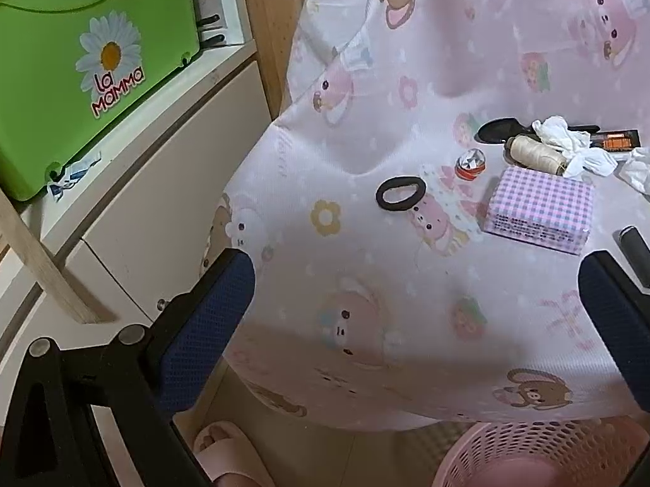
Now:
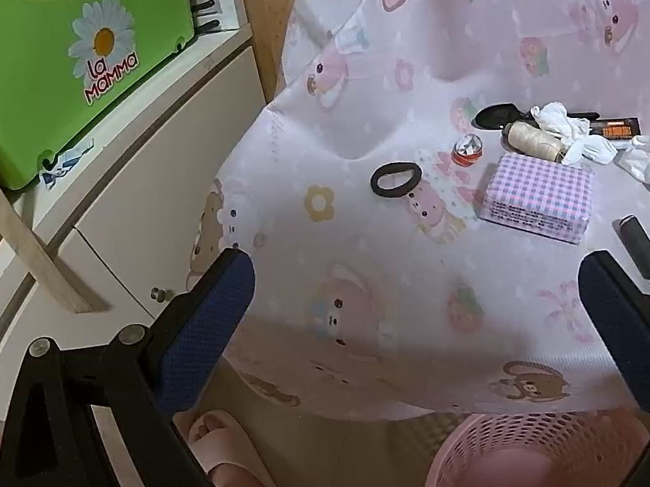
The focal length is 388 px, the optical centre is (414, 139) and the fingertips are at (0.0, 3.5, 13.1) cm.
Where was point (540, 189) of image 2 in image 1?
[541, 202]
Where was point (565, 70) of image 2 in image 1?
[566, 84]
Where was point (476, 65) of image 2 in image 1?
[478, 81]
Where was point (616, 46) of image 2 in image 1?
[616, 60]
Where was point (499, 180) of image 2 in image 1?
[502, 193]
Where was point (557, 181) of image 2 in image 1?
[558, 194]
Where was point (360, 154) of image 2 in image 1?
[365, 169]
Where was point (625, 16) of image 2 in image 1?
[623, 30]
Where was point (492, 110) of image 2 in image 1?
[494, 124]
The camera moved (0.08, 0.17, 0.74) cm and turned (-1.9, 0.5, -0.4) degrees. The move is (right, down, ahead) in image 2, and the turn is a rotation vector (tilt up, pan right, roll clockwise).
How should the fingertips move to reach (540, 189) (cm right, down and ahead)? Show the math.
Match in image 1: (541, 202)
Lens distortion: small
Without the rotation = (541, 202) rotated by (1.9, -0.5, 0.4) degrees = (536, 190)
Disparity in x = 536 - 540 = -4 px, too small to triangulate
Depth by eye ≈ 24.9 cm
Right of the camera ≈ 8.4 cm
Down from the camera ≈ 3.4 cm
Offset = (right, down, depth) - fingertips = (8.4, 3.4, 24.9) - (0.0, 3.5, 13.1) = (8.4, -0.1, 11.8) cm
Between the fingers? no
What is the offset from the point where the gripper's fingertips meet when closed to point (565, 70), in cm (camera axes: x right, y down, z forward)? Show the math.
Match in image 1: (566, 84)
Lens distortion: small
Without the rotation = (566, 84) rotated by (1.9, -0.5, 0.4) degrees = (563, 72)
Disparity in x = 563 - 565 = -2 px, too small to triangulate
Depth by eye ≈ 30.4 cm
Right of the camera ≈ 12.6 cm
Down from the camera ≈ -5.8 cm
Offset = (right, down, depth) - fingertips = (12.6, -5.8, 30.4) - (0.0, 3.5, 13.1) = (12.6, -9.3, 17.3) cm
Between the fingers? no
